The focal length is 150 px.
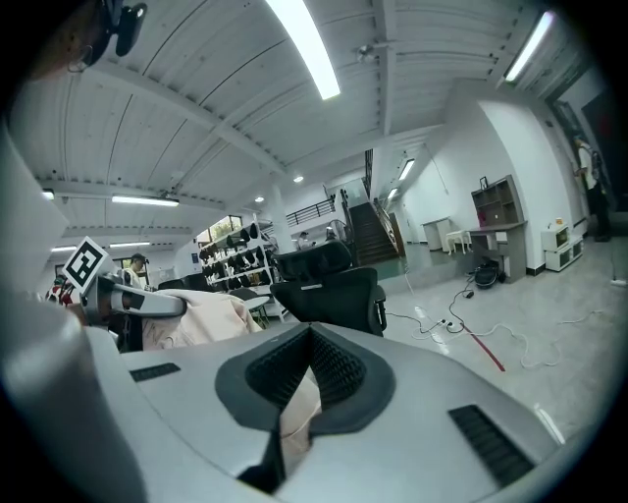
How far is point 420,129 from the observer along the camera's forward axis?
189.2 cm

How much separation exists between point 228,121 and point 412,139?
142.73 inches

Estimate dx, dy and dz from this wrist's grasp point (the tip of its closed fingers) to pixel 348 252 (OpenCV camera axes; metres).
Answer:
(0.151, -0.037, 0.501)

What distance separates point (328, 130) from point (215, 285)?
3973mm

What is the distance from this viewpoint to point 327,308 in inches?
28.13

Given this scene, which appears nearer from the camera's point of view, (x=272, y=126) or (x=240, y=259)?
(x=272, y=126)

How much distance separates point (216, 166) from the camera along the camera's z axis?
2132mm

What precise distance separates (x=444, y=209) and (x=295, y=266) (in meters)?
4.11

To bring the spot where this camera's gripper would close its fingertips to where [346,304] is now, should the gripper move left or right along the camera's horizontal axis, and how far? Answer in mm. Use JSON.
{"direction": "right", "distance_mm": 164}

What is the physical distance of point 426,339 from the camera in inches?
41.74

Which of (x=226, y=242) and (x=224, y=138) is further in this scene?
(x=226, y=242)

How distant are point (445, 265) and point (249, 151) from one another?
3688 millimetres

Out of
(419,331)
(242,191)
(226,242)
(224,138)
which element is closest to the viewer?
(419,331)

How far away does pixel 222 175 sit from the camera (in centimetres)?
243.3

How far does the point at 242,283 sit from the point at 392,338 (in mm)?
2638

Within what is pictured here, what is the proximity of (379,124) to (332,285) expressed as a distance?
9.704 feet

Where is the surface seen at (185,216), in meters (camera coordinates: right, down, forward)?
(-3.616, -0.916, 3.361)

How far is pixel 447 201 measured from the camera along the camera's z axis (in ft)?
8.65

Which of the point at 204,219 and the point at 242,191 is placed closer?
the point at 242,191

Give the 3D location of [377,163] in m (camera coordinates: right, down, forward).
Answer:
(1.647, -2.235, 3.390)

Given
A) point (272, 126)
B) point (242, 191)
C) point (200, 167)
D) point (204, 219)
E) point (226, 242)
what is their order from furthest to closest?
point (204, 219)
point (242, 191)
point (226, 242)
point (200, 167)
point (272, 126)

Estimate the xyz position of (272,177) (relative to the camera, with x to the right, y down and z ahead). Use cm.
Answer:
(-89.2, -152.8, 291.3)

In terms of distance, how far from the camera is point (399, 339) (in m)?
1.23

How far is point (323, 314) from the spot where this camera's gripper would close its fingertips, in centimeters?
70.3

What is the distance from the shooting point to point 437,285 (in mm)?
1985

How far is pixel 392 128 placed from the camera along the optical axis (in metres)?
2.03

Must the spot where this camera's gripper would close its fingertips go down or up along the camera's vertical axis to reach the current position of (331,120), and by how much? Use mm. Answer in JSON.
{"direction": "up", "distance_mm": 2038}
